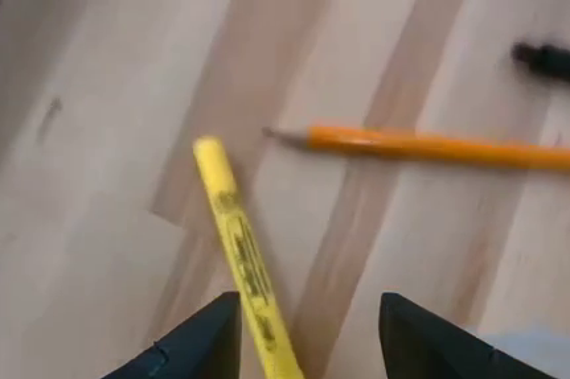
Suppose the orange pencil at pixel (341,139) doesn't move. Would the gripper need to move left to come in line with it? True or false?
false
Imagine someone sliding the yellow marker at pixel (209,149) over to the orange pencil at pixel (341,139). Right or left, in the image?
right
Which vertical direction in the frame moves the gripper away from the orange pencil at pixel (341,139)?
down
